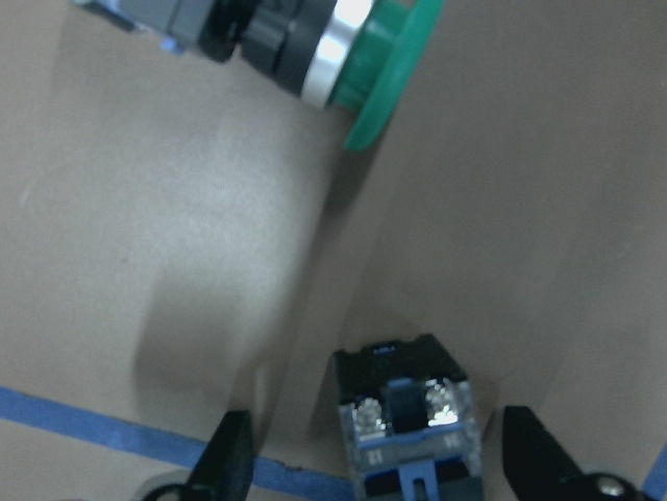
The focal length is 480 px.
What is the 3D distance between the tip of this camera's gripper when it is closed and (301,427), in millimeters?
28

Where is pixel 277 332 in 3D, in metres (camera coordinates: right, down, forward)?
(-0.017, 0.023, 0.136)

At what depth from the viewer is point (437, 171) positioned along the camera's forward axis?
5.07 inches

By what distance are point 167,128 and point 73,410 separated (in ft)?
0.276

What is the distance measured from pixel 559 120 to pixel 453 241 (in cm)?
4.2

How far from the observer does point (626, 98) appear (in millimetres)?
128

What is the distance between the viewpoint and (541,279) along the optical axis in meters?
0.139

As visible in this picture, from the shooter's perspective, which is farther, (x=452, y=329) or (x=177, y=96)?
(x=452, y=329)

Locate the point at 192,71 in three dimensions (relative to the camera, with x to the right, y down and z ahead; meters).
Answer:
(-0.035, -0.044, 0.118)

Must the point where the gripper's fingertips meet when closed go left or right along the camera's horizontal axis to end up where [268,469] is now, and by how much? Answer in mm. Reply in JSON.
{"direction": "left", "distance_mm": 33}

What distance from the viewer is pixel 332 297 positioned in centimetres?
13.5

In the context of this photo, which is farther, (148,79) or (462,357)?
(462,357)

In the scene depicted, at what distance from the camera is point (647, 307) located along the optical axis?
5.66 inches

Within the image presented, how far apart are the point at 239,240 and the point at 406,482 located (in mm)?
72

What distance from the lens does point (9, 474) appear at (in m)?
0.141

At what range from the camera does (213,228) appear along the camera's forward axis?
0.418 feet

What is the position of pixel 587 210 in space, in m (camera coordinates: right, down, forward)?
(0.070, -0.012, 0.135)

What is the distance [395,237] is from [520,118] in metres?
0.045

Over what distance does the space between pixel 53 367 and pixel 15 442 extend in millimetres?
27

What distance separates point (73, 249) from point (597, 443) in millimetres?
167

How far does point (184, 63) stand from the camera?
11.7cm

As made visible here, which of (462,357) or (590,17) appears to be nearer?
(590,17)

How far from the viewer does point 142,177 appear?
123mm

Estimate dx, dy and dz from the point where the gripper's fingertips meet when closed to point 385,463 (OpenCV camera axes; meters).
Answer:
(-0.001, -0.009, -0.050)
